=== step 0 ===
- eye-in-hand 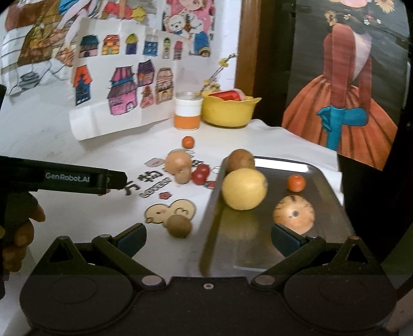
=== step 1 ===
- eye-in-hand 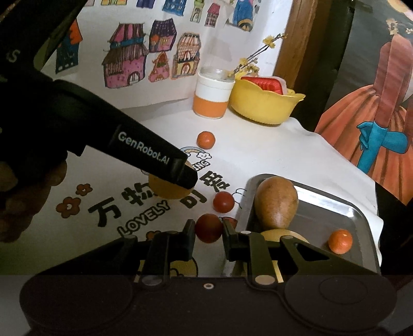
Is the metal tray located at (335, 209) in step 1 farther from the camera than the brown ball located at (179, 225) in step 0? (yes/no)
Yes.
